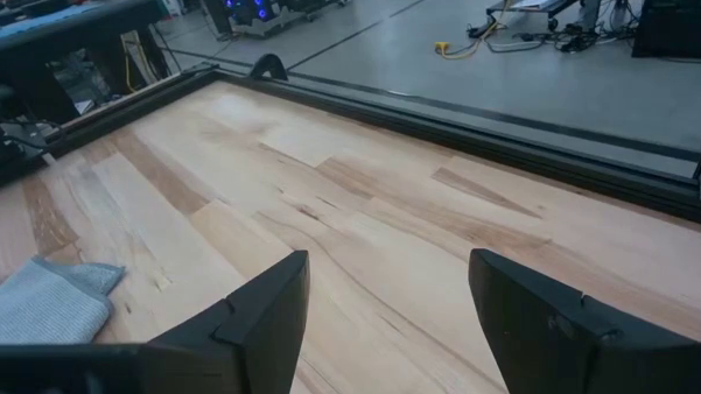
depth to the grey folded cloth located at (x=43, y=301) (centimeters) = 31.8
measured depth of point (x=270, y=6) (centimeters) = 440.5
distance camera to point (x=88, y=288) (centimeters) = 32.3
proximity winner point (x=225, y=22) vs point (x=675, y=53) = point (x=675, y=53)
